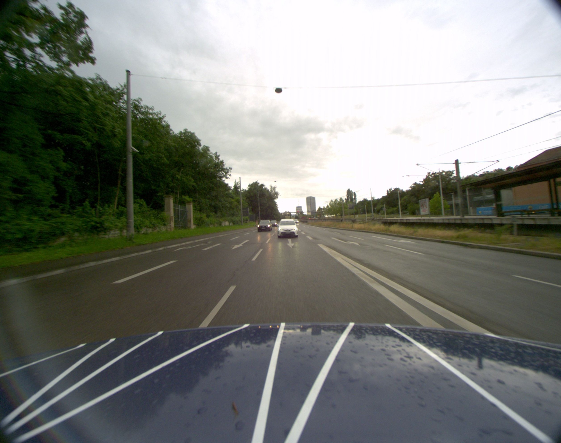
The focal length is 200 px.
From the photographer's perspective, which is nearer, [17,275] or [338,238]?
[17,275]

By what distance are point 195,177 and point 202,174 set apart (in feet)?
6.93

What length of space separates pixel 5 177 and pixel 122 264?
300 inches

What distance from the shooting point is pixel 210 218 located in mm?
32869

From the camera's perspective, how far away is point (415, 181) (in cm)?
7622

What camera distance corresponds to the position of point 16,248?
9172 millimetres

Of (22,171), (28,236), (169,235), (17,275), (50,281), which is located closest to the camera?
(50,281)

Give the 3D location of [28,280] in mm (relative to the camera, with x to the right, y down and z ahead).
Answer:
(-7487, 1760, 6177)

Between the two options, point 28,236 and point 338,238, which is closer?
point 28,236

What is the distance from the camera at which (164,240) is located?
16198 millimetres

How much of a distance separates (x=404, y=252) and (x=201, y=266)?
8727mm

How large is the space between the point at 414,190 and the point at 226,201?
64.5 m

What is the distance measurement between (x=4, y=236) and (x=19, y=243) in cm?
71

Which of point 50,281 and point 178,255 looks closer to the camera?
point 50,281

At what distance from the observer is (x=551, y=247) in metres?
7.64

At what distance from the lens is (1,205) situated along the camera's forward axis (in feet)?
32.9

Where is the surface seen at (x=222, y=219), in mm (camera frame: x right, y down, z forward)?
(-10870, -316, 38128)

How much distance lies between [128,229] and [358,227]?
844 inches

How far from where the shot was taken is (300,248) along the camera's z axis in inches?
452

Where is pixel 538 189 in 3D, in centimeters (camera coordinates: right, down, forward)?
(4446, -553, 3442)

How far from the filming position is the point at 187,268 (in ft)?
24.5

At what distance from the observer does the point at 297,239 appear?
1630cm

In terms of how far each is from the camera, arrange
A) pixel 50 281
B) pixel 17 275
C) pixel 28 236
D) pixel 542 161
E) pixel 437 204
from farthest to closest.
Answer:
pixel 437 204
pixel 542 161
pixel 28 236
pixel 17 275
pixel 50 281
